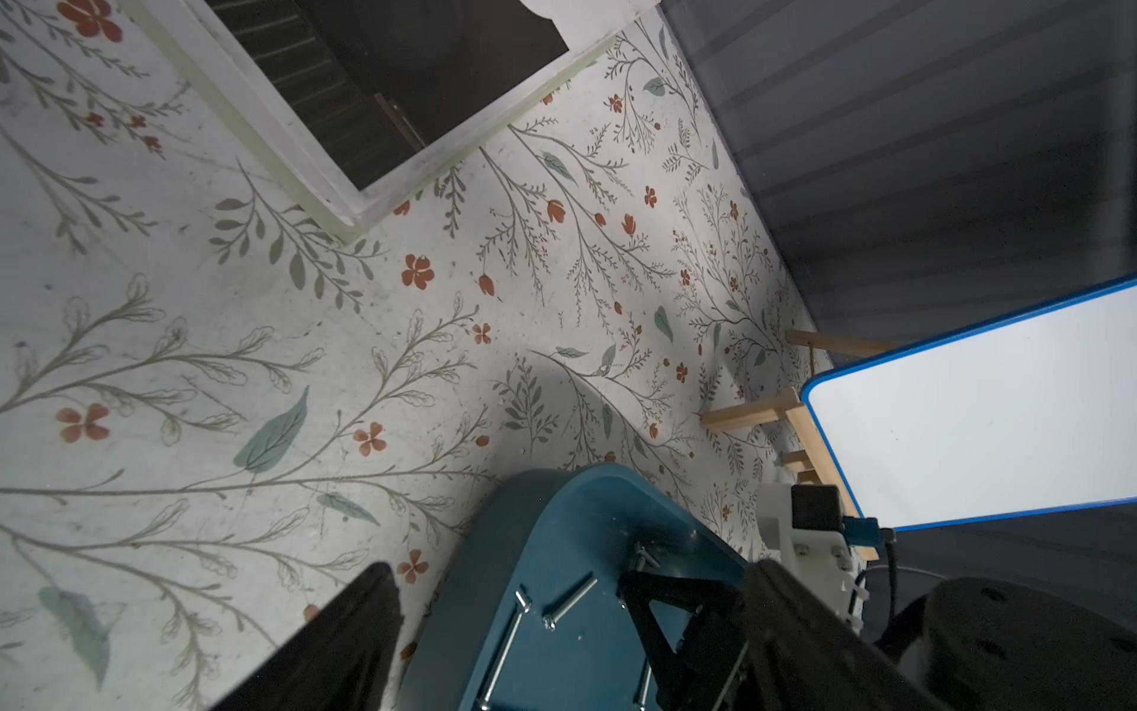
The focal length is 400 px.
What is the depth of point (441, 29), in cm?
17.2
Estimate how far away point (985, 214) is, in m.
0.402
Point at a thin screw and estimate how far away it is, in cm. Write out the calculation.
Location: (554, 615)
Opposite edges: (545, 626), (592, 575)
Span in the image = √((592 - 545)² + (626 - 575)²) = 69 px
Actual span ≈ 4.0 cm
Distance = focal length · actual span / span in the image = 400 · 4.0 / 69 = 23.2 cm
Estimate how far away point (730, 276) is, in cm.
41.0
